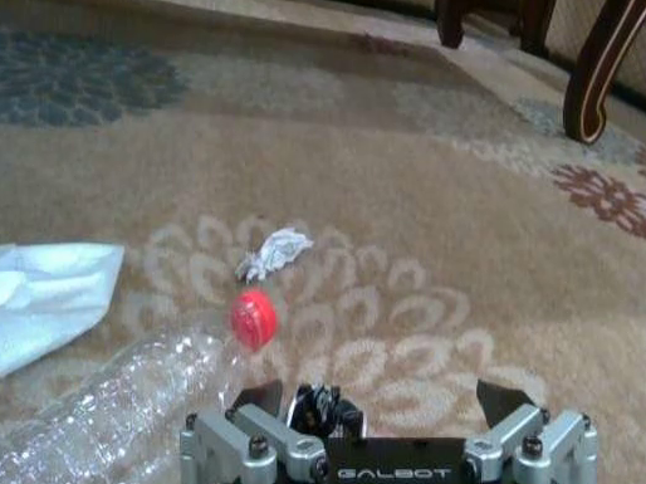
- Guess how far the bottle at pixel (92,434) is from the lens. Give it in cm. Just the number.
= 21.3
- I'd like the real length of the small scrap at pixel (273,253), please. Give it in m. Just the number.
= 0.069
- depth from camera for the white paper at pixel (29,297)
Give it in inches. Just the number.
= 10.1
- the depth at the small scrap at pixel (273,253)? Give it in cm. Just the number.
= 38.2
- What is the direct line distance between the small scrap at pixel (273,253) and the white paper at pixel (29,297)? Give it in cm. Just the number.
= 18.2
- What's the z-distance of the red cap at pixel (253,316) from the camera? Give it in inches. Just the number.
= 11.0
